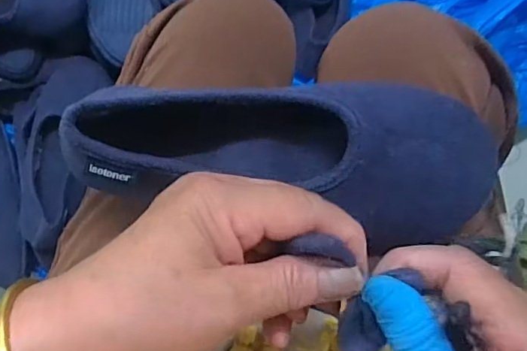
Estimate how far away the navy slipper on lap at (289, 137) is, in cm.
30.9
